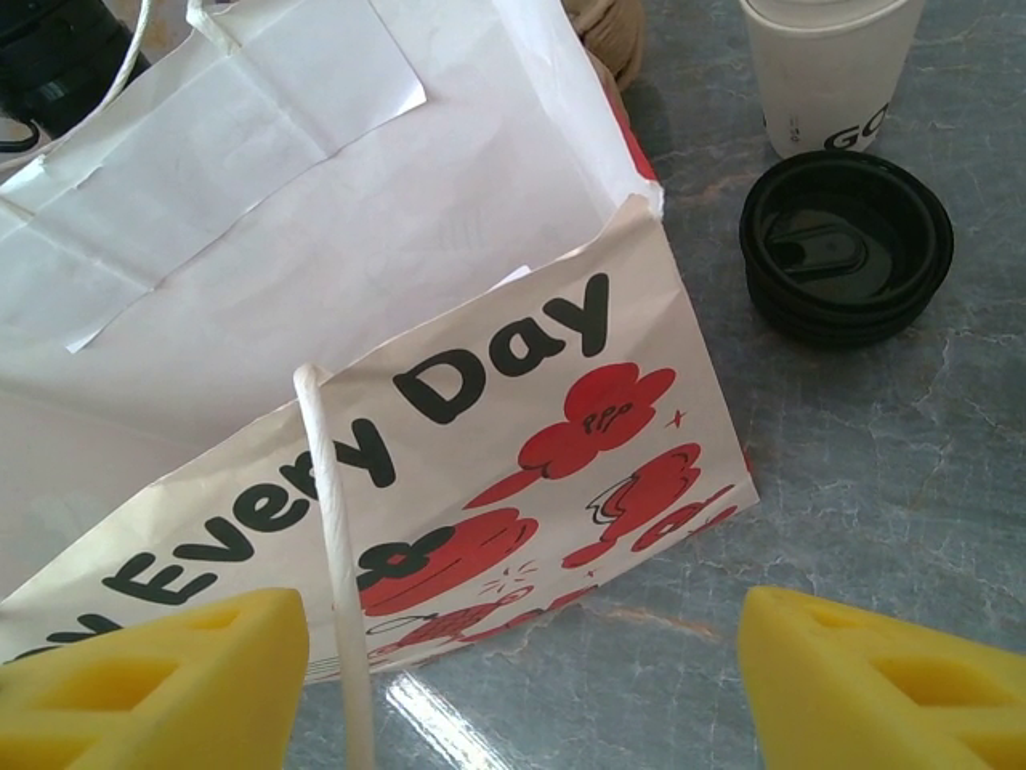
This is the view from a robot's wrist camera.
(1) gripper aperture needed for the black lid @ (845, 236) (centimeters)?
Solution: Approx. 9 centimeters
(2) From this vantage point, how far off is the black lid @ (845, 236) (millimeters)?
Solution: Approx. 301 millimeters
